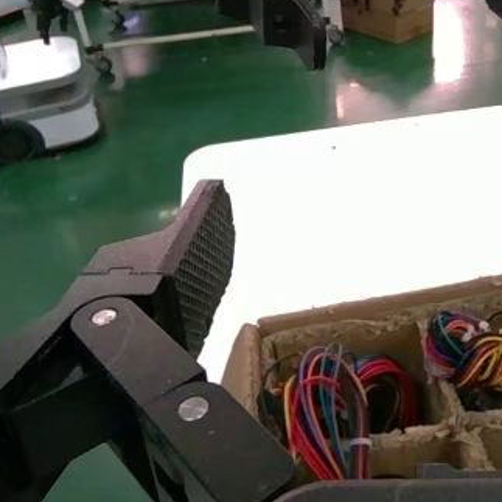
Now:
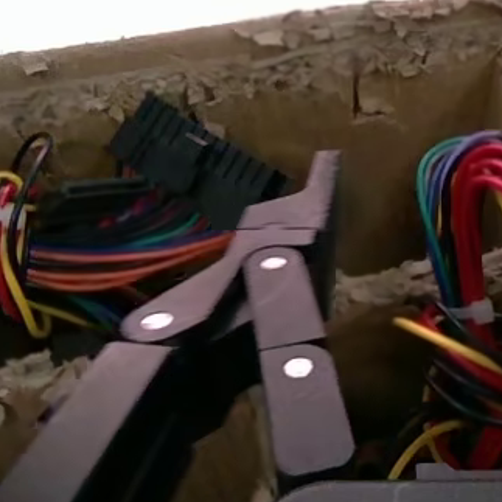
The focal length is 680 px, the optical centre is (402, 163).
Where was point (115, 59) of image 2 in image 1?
out of view
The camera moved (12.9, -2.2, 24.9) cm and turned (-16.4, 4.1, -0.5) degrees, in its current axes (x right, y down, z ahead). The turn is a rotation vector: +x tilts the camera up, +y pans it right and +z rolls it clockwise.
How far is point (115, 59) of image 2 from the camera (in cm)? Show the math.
In image 1: out of view, so can't triangulate
Estimated depth ≈ 18.9 cm
